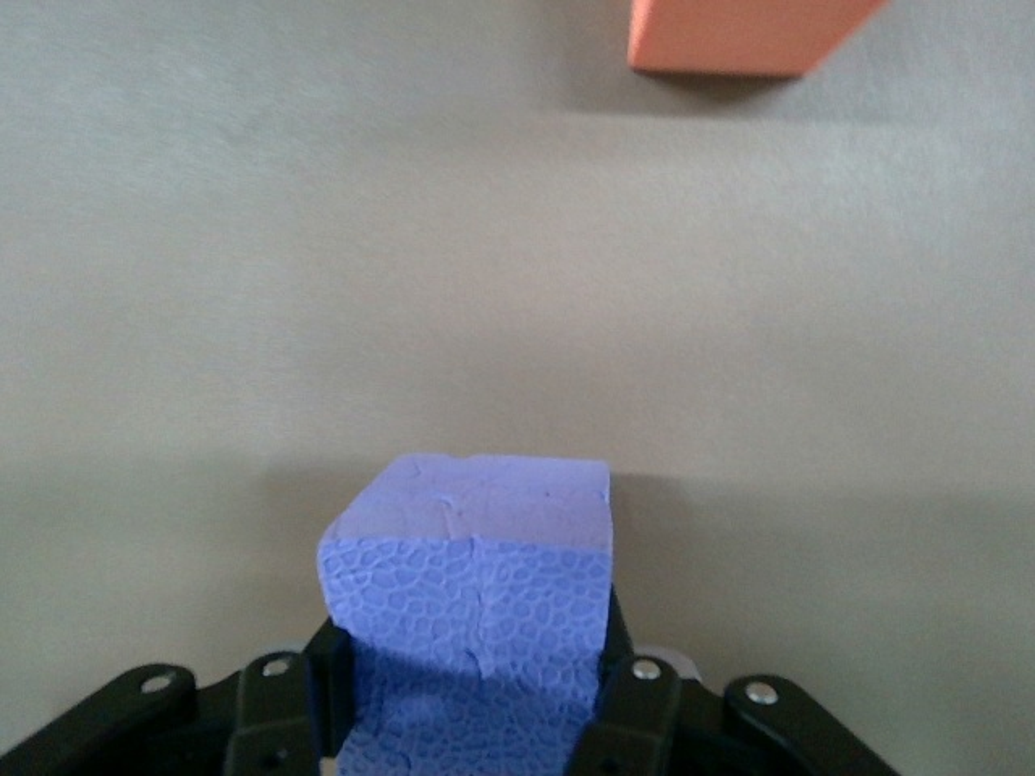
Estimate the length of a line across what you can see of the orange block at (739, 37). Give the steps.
Actual size ≈ 6.3 cm
Edge pixels: (631, 37), (844, 37)
Apparent size = 844 − 631 = 213 px
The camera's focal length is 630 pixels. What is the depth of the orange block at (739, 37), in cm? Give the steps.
Depth = focal length × actual size ÷ apparent size = 630 × 6.3 ÷ 213 = 18.6 cm
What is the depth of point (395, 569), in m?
0.122
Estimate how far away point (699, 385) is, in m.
0.230
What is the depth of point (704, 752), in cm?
10.3
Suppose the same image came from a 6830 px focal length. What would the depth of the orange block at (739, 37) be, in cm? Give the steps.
Depth = focal length × actual size ÷ apparent size = 6830 × 6.3 ÷ 213 = 202.0 cm
